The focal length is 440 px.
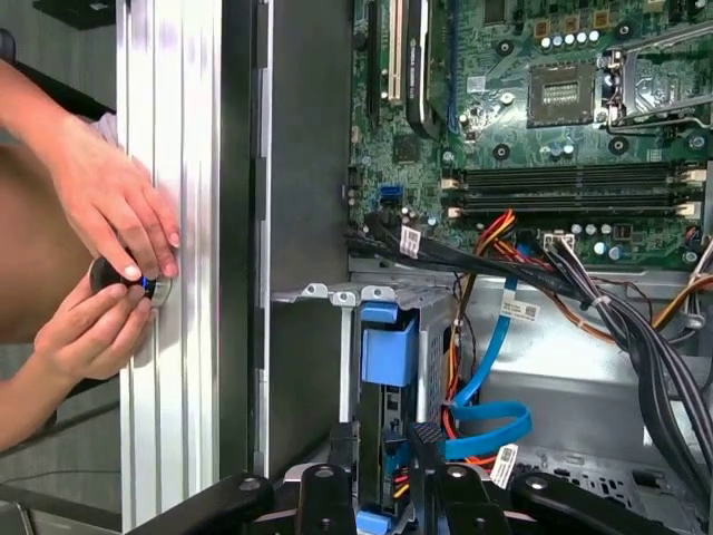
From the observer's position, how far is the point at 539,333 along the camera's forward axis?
0.332m

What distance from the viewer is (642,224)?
0.289 meters

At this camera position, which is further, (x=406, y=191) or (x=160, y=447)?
(x=160, y=447)

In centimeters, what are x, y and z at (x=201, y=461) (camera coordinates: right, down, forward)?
(-16.2, 20.1, 46.6)

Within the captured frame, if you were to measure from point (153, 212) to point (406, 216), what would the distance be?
0.259 m

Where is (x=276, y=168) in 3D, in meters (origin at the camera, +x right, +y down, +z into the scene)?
(-0.043, -0.058, 0.247)

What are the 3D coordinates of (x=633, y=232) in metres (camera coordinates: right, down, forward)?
(0.184, -0.026, 0.289)

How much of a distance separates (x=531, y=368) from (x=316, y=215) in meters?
0.198

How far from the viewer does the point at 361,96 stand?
0.359 metres

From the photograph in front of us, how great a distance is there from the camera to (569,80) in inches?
11.85

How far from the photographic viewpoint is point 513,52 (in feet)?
1.035

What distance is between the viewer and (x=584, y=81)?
0.975ft

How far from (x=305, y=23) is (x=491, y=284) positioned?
226mm

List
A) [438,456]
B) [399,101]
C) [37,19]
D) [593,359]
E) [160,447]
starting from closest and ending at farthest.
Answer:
[438,456]
[593,359]
[399,101]
[160,447]
[37,19]

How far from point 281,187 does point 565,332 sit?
230mm

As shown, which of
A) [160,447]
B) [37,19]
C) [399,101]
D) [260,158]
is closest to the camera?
[260,158]

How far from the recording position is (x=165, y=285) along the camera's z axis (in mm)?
466

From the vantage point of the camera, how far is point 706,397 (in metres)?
0.216

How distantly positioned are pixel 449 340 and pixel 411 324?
7.5cm

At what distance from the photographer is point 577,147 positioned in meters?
0.302

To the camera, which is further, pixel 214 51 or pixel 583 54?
pixel 214 51

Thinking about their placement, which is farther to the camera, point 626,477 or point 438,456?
point 626,477

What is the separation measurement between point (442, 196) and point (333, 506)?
27.5 centimetres
